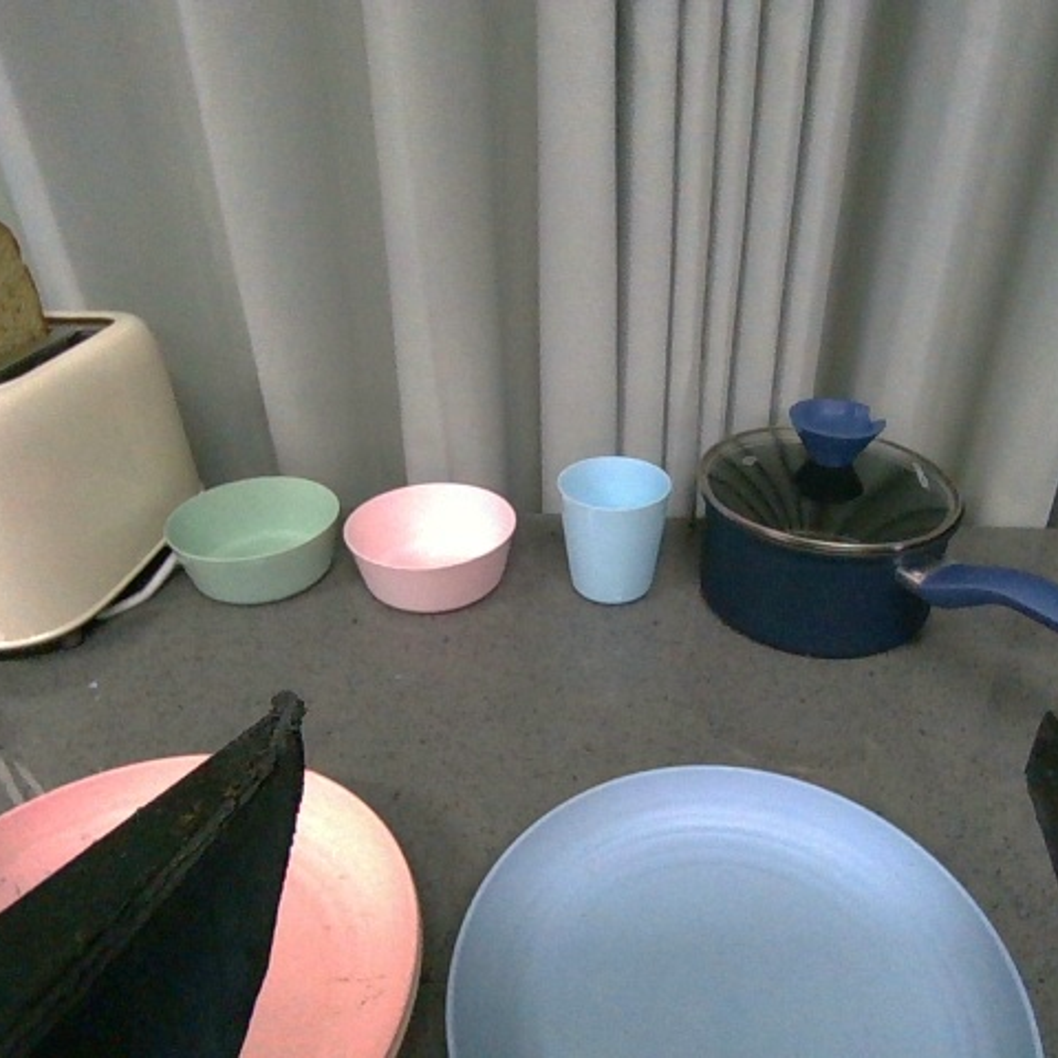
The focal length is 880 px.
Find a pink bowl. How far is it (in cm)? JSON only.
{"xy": [426, 545], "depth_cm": 65.4}
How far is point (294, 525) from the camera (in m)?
0.665
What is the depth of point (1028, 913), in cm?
40.0
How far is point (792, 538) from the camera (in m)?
0.513
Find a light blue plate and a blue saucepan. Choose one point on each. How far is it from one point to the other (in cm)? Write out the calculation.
Light blue plate: pixel (697, 913), depth: about 39.0 cm
Blue saucepan: pixel (829, 519), depth: about 53.5 cm
Offset across the image: about 20.5 cm
Depth offset = 53.5 - 39.0 = 14.5 cm
Distance = sqrt(offset across the image^2 + depth offset^2) = sqrt(20.5^2 + 14.5^2) = 25.1 cm
